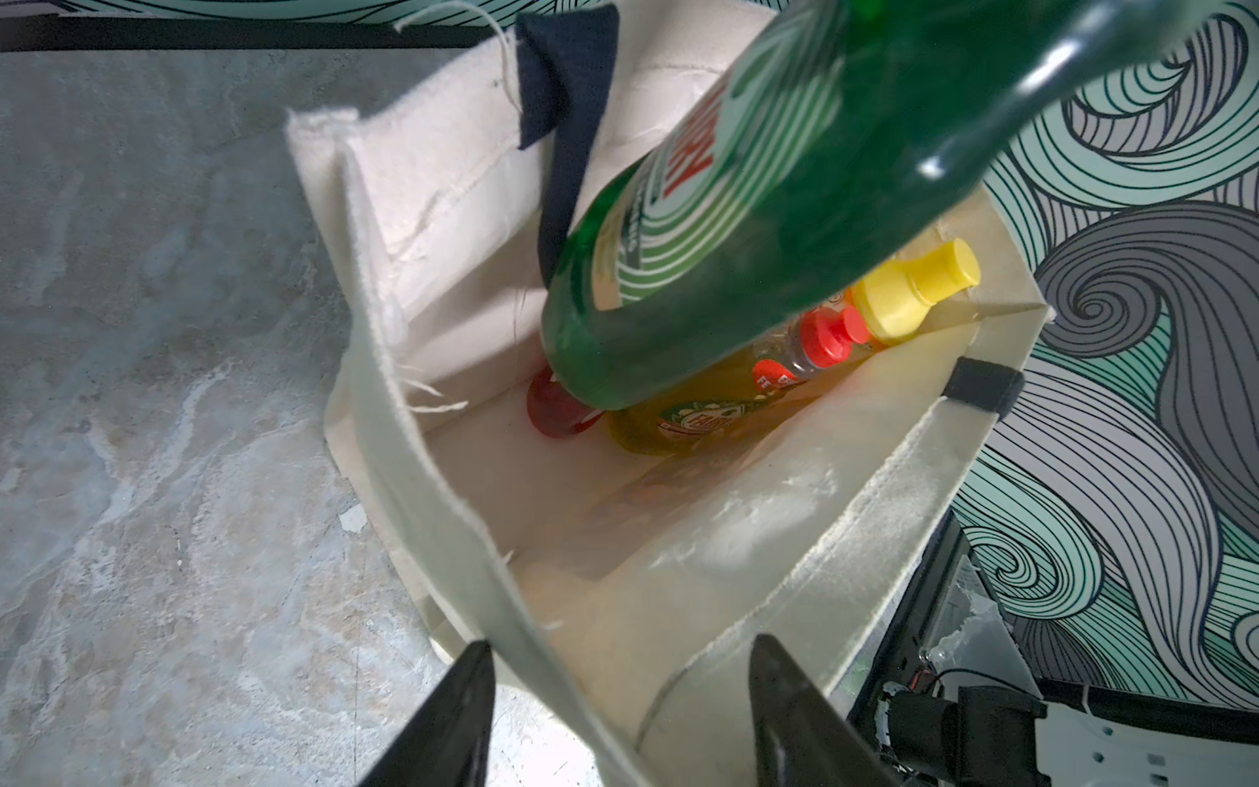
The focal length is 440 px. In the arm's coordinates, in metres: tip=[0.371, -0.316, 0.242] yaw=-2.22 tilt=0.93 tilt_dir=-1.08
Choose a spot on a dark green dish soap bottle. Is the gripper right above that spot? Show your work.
Dark green dish soap bottle: at (751, 223)
Where the gripper would land: (444, 600)
Gap right in the image ~ 0.011 m
Gap up in the image ~ 0.083 m
Image right, in the arm's axes = (cos(yaw), sin(yaw)) = (cos(-2.22), sin(-2.22)) = (-0.605, -0.797)
Image up, in the arm's axes = (-sin(yaw), cos(yaw)) = (0.797, -0.605)
Move = gap right * image right + gap up * image up = 0.011 * (-0.605, -0.797) + 0.083 * (0.797, -0.605) = (0.059, -0.059) m
New position = tip + move = (0.371, -0.316) + (0.059, -0.059) = (0.430, -0.375) m
Distance to move = sqrt(0.059**2 + (-0.059)**2) = 0.083 m
Lined up (within 0.02 m)? 0.083 >= 0.02, so no
